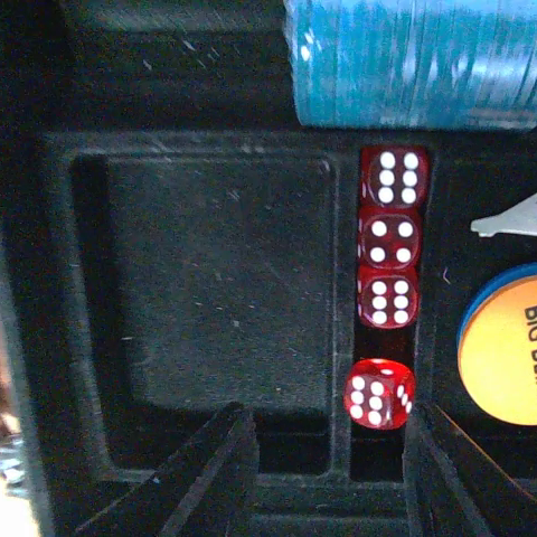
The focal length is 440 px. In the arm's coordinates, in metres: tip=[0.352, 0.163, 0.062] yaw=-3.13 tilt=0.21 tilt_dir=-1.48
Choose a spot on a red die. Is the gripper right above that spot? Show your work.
Red die: pixel (380, 388)
Where the gripper would land: (332, 356)
Gap right in the image ≈ 0.014 m
Gap up in the image ≈ -0.007 m
Image right, in the arm's axes = (cos(yaw), sin(yaw)) = (cos(-3.13), sin(-3.13)) = (-1.000, -0.012)
Image up, in the arm's axes = (-sin(yaw), cos(yaw)) = (0.012, -1.000)
Move = gap right × image right + gap up × image up = 0.014 × (-1.000, -0.012) + (-0.007) × (0.012, -1.000) = (-0.014, 0.007) m
Target = tip + move = (0.352, 0.163) + (-0.014, 0.007) = (0.338, 0.170) m
Length of the move = √((-0.014)² + 0.007²) = 0.016 m
Lined up (within 0.02 m)? 0.016 < 0.02, so yes
